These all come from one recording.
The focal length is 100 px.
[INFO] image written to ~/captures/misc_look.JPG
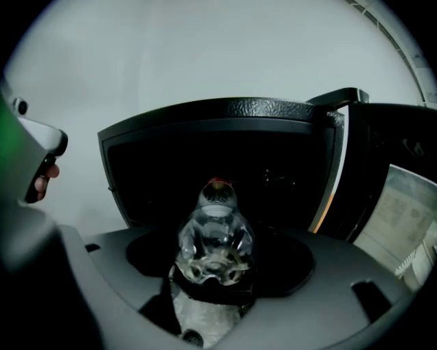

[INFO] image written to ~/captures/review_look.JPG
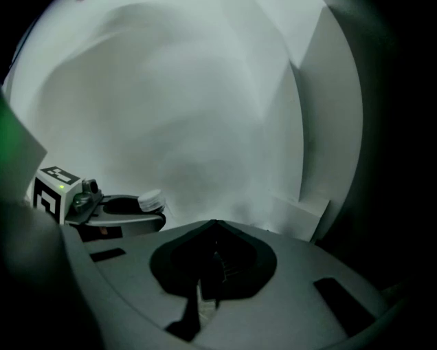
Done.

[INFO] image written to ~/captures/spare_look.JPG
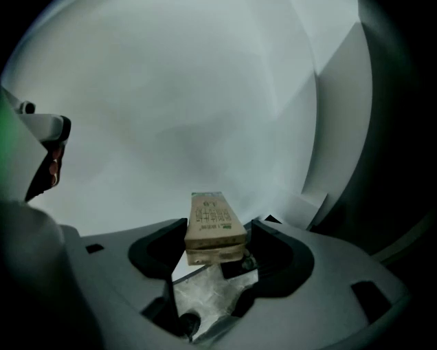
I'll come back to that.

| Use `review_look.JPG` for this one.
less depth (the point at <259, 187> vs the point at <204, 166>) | point at <204, 166> |
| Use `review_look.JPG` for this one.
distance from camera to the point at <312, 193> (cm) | 32.9 |
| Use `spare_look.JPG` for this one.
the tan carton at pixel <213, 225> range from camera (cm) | 8.4 |
